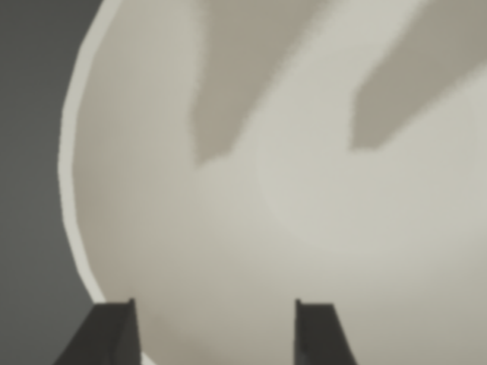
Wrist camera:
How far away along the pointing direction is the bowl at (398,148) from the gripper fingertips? about 6.5 centimeters
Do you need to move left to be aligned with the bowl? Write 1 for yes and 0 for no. 0
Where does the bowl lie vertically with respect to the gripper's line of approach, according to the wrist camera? 2.2 centimeters up
